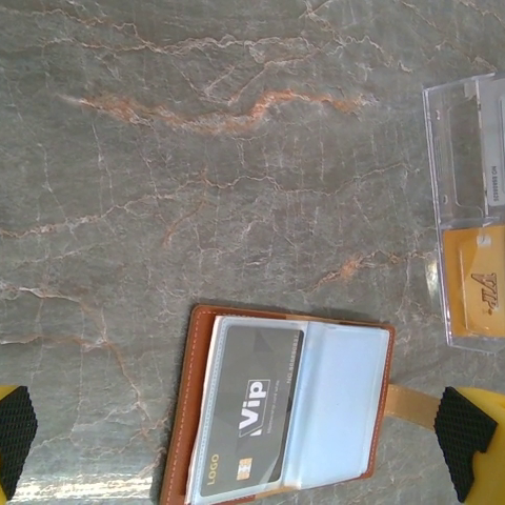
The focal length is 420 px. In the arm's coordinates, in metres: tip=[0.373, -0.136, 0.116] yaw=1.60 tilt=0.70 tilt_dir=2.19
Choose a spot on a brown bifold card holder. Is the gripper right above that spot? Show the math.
Brown bifold card holder: pixel (205, 316)
Where the gripper would land: (99, 319)
Gap right in the image ≈ 0.051 m
Gap up in the image ≈ -0.005 m
Image right, in the arm's axes = (cos(yaw), sin(yaw)) = (cos(1.60), sin(1.60)) = (-0.029, 1.000)
Image up, in the arm's axes = (-sin(yaw), cos(yaw)) = (-1.000, -0.029)
Move = gap right × image right + gap up × image up = 0.051 × (-0.029, 1.000) + (-0.005) × (-1.000, -0.029) = (0.004, 0.051) m
Target = tip + move = (0.373, -0.136) + (0.004, 0.051) = (0.377, -0.085) m
Length of the move = √(0.004² + 0.051²) = 0.051 m
Lined up (within 0.02 m)? 0.051 ≥ 0.02, so no
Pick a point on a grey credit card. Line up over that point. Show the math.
Grey credit card: pixel (261, 357)
Where the gripper would land: (99, 319)
Gap right in the image ≈ 0.080 m
Gap up in the image ≈ -0.030 m
Image right, in the arm's axes = (cos(yaw), sin(yaw)) = (cos(1.60), sin(1.60)) = (-0.029, 1.000)
Image up, in the arm's axes = (-sin(yaw), cos(yaw)) = (-1.000, -0.029)
Move = gap right × image right + gap up × image up = 0.080 × (-0.029, 1.000) + (-0.030) × (-1.000, -0.029) = (0.028, 0.081) m
Target = tip + move = (0.373, -0.136) + (0.028, 0.081) = (0.401, -0.055) m
Length of the move = √(0.028² + 0.081²) = 0.086 m
Lined up before the move (within 0.02 m)? 0.086 ≥ 0.02, so no
